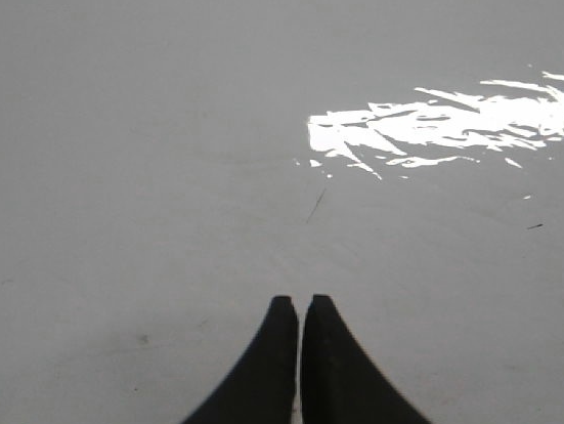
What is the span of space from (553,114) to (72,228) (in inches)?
8.59

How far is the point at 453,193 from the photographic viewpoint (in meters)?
0.214

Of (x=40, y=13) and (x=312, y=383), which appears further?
(x=40, y=13)

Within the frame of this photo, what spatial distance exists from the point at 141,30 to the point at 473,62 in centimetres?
16.2

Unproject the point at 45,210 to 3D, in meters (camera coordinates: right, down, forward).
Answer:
(-0.101, -0.001, 0.223)

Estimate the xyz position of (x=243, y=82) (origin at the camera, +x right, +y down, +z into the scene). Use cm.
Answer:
(-1.8, -6.2, 23.8)

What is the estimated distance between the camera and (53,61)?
24.6 cm

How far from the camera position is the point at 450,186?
0.706 ft

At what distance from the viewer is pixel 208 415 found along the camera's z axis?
7.0 cm

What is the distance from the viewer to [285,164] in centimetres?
22.3

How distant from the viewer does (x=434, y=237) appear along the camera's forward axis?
0.681 ft

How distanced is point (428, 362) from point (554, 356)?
0.045 m

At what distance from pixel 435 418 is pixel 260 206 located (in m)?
0.104

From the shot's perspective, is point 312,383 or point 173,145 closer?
point 312,383

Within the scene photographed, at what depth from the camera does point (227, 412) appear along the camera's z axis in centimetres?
7.1

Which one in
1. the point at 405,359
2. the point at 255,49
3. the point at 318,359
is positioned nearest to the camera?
the point at 318,359

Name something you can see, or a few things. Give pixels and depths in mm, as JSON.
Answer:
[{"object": "whiteboard", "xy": [176, 117], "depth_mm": 234}]

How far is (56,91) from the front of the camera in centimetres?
24.1
